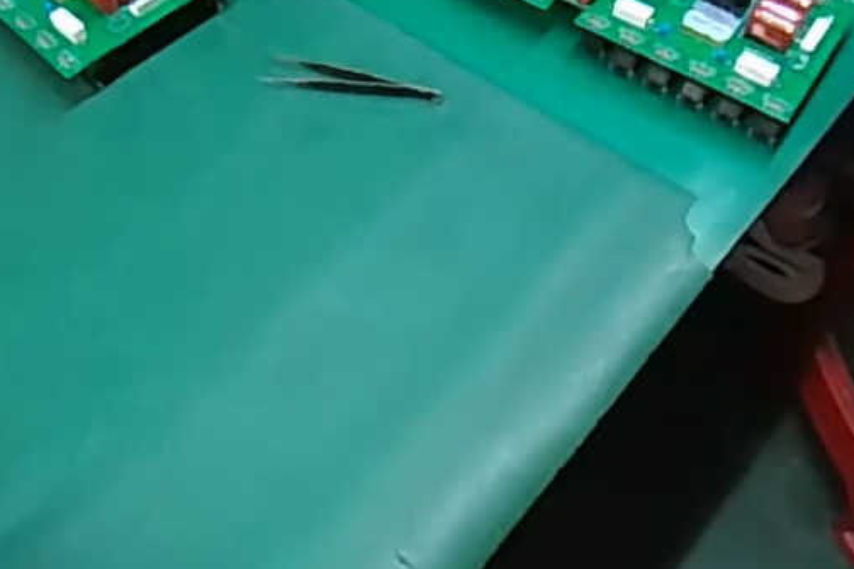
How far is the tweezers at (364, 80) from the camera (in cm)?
58.0
